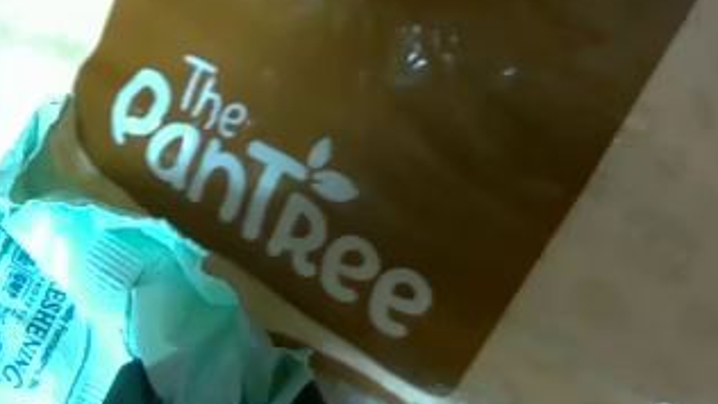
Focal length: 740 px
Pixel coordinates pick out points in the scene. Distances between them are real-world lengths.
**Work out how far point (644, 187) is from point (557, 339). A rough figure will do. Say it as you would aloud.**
Two centimetres.

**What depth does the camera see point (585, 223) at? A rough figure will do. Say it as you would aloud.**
Eight centimetres.

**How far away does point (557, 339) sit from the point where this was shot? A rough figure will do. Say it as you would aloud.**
Nine centimetres.

